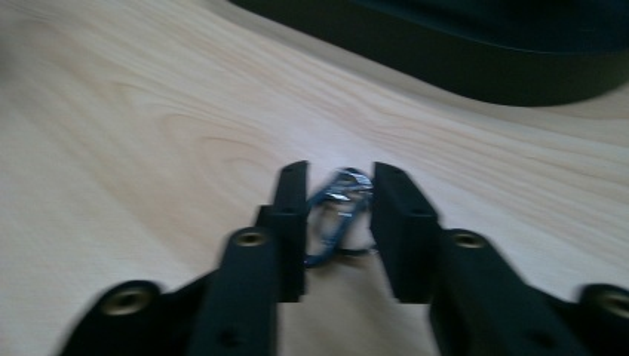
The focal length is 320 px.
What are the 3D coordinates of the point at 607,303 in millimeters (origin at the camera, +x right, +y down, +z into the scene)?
(52, 22, 57)

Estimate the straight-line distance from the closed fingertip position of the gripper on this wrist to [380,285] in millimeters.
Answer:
36

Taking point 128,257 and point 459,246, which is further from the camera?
point 128,257

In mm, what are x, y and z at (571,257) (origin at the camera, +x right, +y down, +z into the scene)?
(92, 28, 114)

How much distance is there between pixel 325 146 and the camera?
5.92 inches

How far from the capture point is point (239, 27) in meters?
0.205

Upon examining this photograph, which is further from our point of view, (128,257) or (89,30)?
(89,30)

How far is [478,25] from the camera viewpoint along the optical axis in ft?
0.591

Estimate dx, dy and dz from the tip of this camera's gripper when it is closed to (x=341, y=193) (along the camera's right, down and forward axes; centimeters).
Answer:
(0.2, -0.1, 0.8)

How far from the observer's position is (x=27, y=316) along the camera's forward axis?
0.409 ft

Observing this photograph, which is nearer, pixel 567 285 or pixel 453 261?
pixel 453 261

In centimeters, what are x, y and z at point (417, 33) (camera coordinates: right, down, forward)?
(4.7, -6.5, 14.5)

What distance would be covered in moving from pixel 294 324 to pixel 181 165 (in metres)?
0.090

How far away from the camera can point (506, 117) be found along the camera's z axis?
0.485 ft

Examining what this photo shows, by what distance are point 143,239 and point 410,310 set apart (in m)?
0.110

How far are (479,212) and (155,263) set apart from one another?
0.131 m

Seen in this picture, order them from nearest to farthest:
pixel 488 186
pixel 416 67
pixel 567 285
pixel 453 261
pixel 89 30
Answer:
pixel 453 261 < pixel 567 285 < pixel 488 186 < pixel 416 67 < pixel 89 30

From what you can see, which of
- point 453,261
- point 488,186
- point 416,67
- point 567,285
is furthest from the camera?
point 416,67

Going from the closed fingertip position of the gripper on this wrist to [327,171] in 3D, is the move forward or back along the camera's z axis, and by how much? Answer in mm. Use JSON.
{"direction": "forward", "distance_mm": 31}

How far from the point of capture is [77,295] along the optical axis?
0.415ft

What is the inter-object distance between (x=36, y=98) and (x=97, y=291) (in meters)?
0.138

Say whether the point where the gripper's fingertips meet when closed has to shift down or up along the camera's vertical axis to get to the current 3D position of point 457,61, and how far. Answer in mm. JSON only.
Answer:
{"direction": "up", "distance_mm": 58}

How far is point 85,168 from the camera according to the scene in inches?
6.28

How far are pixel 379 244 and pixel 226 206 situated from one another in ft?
0.244

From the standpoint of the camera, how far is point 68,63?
20.6 cm

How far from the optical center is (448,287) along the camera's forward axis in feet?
0.212

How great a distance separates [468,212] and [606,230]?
48 mm
